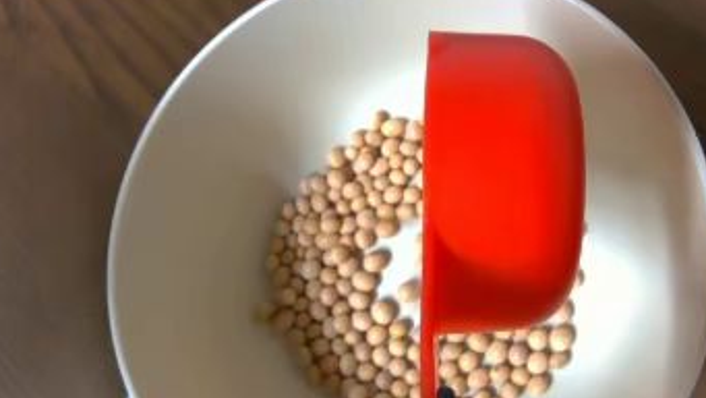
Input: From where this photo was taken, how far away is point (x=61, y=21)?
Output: I'd estimate 36.2 cm.
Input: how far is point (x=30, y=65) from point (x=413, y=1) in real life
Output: Around 24.0 cm.
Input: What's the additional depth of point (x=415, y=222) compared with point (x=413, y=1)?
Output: Point (x=415, y=222) is 3.1 cm farther back.
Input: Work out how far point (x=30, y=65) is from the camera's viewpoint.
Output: The camera is 36.3 cm from point (x=30, y=65).
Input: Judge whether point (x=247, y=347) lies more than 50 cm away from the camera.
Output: Nope.
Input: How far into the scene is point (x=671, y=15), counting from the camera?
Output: 26.9 cm or so.
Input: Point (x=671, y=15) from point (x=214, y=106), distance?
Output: About 18.7 cm.
